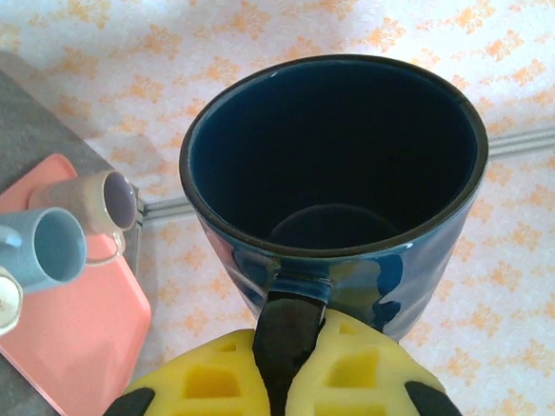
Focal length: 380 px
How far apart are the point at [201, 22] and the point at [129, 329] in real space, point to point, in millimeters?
Close to 546 millimeters.
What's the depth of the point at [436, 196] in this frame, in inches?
Looks like 5.3 inches.
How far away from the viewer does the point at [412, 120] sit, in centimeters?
Approximately 13.3 centimeters.
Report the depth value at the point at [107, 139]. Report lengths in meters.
It's about 0.670 meters away.
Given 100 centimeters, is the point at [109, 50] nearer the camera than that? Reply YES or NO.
YES.
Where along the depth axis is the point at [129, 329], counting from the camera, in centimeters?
It's 69.8 centimeters away.
